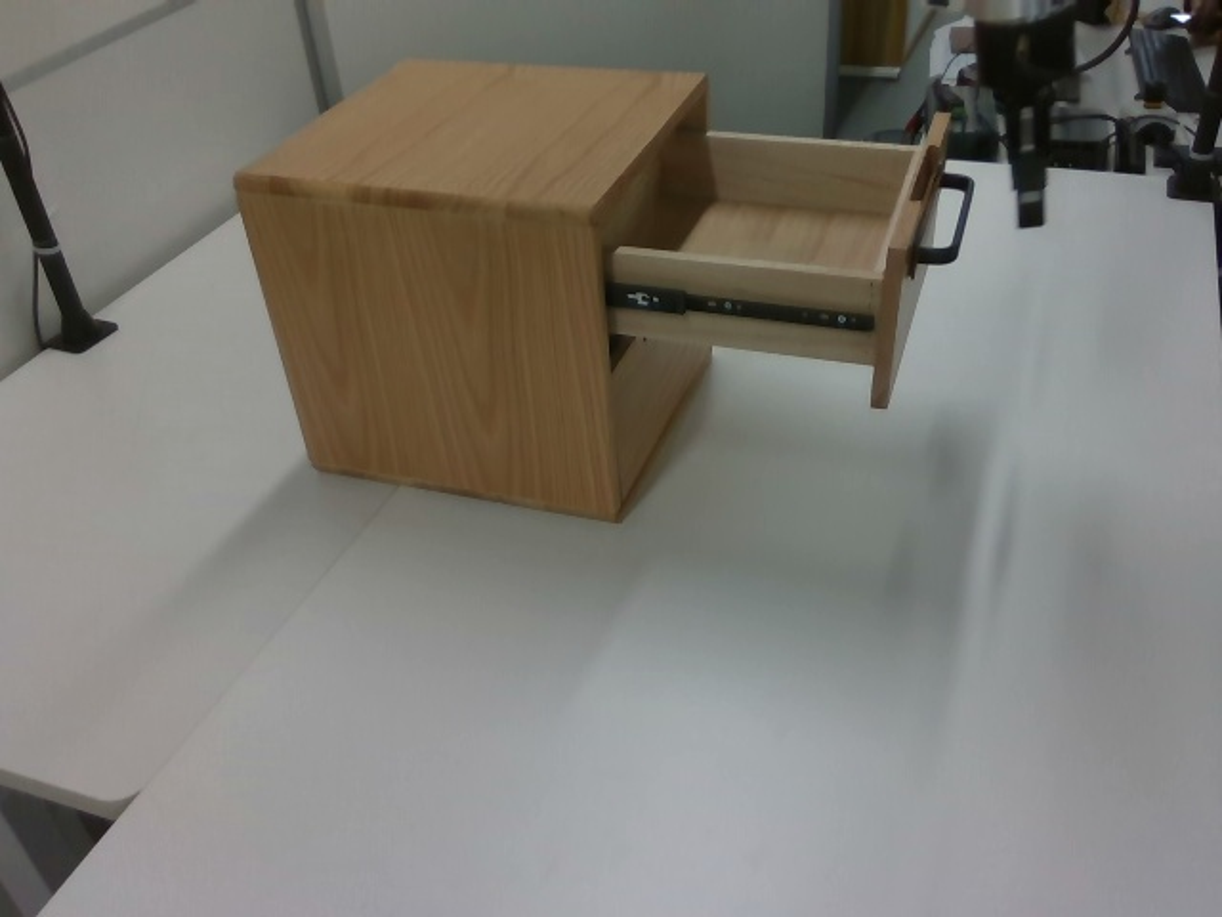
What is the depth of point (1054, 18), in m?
0.888
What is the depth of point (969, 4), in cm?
89.3
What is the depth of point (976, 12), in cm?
88.7
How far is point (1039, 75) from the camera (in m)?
0.893
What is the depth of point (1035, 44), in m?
0.881
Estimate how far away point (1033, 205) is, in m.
0.973
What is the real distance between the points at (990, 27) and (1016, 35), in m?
0.030
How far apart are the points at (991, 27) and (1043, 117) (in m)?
0.082
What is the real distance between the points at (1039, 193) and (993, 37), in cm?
14.6
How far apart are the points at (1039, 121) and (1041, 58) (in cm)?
4.8
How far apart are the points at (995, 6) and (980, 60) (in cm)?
5.1
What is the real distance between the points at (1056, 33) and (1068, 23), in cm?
1.2
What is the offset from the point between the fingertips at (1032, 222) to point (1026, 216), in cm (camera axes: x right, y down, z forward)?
-1.0, -0.2, -1.5
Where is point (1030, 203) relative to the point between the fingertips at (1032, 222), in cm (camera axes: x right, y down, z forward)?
-1.0, -1.1, -2.2
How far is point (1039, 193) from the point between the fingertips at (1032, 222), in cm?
3.0
